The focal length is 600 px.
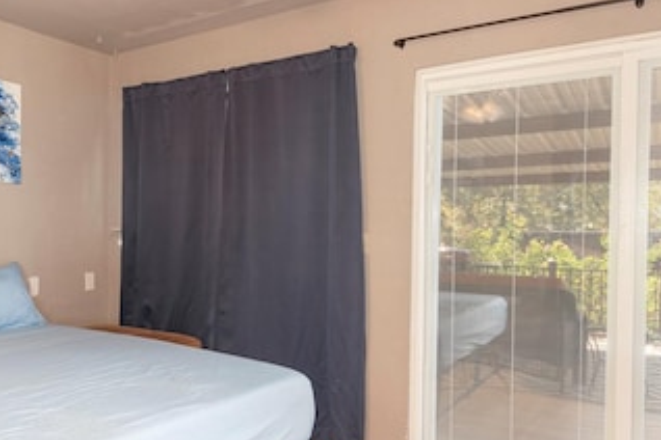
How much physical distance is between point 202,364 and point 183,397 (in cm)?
48

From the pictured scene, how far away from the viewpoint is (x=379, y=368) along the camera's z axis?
335 cm

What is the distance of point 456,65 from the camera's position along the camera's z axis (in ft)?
10.6

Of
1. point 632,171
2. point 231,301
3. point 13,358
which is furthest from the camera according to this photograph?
point 231,301

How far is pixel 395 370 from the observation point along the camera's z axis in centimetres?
330

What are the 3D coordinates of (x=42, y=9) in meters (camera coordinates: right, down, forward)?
(-1.68, -1.23, 3.27)

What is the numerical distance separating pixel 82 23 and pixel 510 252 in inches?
110

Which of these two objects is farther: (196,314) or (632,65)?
(196,314)

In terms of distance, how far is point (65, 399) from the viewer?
1.87m

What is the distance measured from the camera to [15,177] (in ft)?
11.4

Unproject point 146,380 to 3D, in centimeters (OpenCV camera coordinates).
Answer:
(-71, 62, 218)

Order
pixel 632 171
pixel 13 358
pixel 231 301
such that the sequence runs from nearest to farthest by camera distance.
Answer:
pixel 13 358 → pixel 632 171 → pixel 231 301

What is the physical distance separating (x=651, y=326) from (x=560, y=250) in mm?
475

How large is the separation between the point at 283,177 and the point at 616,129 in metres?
1.62

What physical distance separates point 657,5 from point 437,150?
106cm

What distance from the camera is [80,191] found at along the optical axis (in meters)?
3.98

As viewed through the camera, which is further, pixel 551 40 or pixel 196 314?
pixel 196 314

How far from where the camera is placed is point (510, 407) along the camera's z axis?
318 cm

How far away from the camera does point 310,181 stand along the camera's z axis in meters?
3.47

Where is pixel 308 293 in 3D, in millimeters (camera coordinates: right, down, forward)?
(-147, 425, 3464)

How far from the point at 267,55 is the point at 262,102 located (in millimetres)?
306

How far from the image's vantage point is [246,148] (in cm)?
365

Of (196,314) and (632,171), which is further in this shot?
(196,314)
